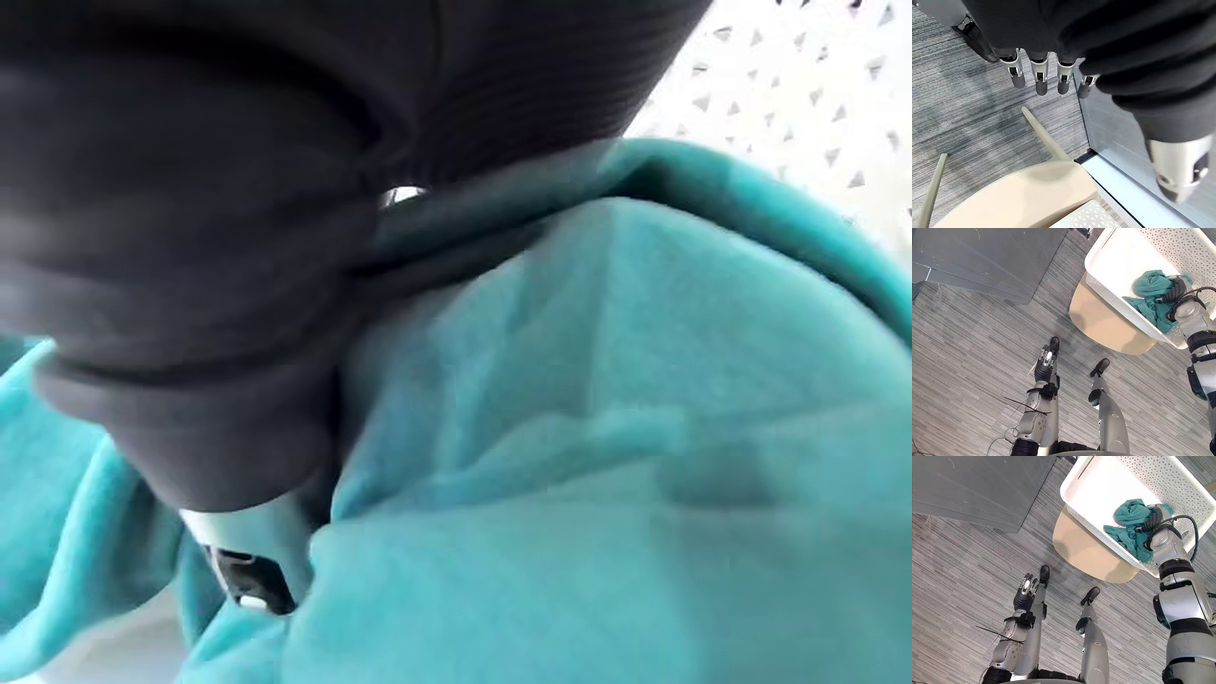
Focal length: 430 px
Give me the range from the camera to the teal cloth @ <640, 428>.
around 49 mm
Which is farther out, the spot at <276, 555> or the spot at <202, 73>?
the spot at <276, 555>
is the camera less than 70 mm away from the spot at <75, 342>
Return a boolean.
true
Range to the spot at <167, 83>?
around 32 mm
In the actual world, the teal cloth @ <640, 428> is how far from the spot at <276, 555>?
around 56 mm
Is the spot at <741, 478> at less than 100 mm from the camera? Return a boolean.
true
